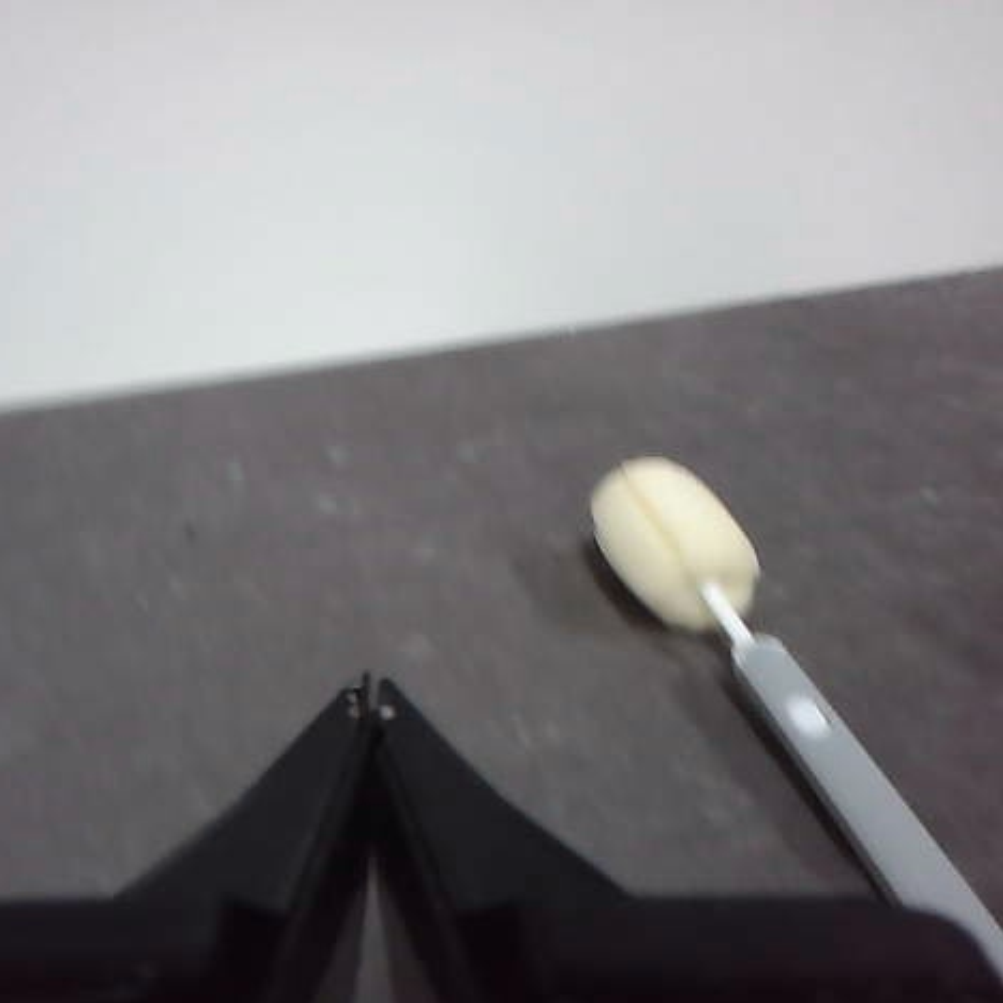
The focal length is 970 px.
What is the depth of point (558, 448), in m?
0.581
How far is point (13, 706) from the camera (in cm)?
39.4
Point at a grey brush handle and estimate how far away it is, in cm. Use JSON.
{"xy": [890, 836], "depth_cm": 27.5}
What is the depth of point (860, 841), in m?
0.282
